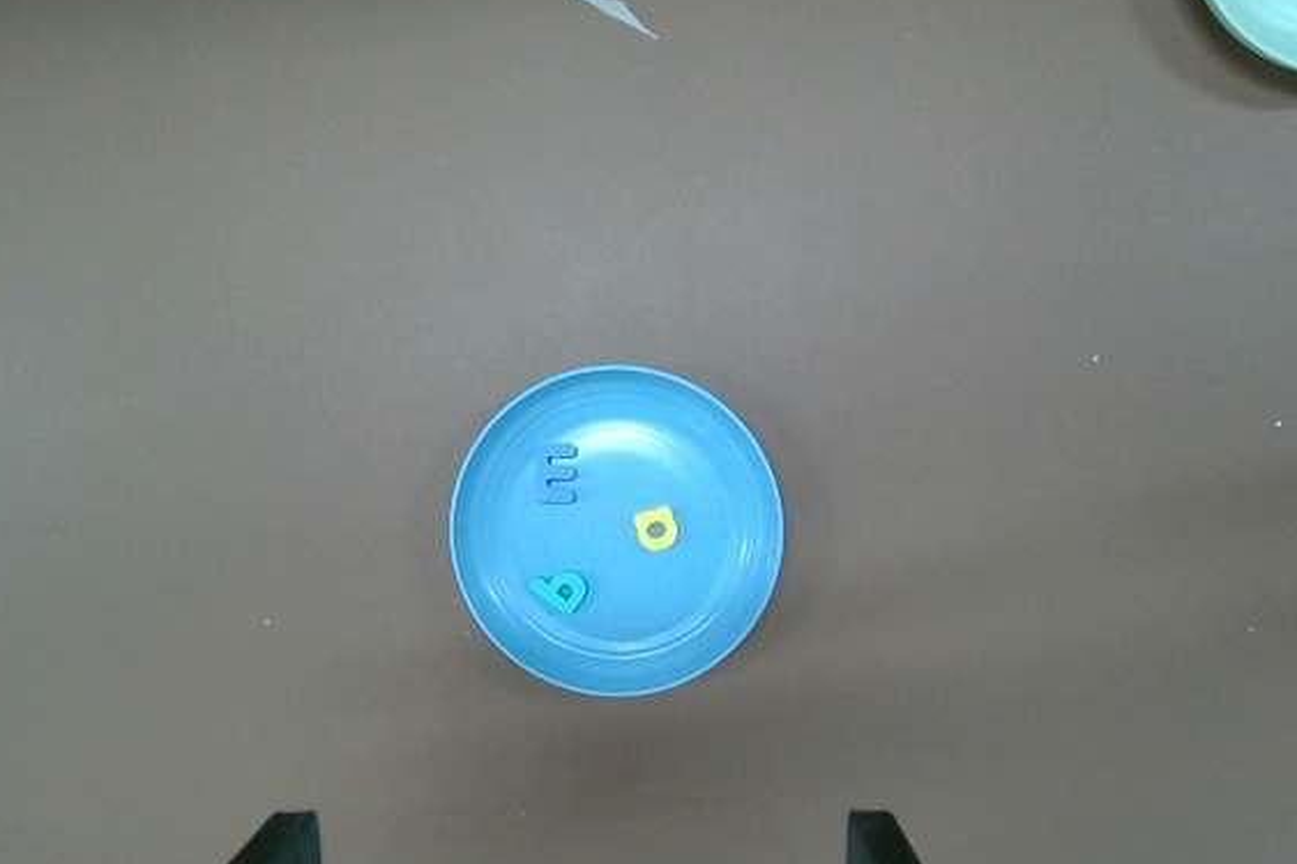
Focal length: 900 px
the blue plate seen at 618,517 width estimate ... 0.198 metres.
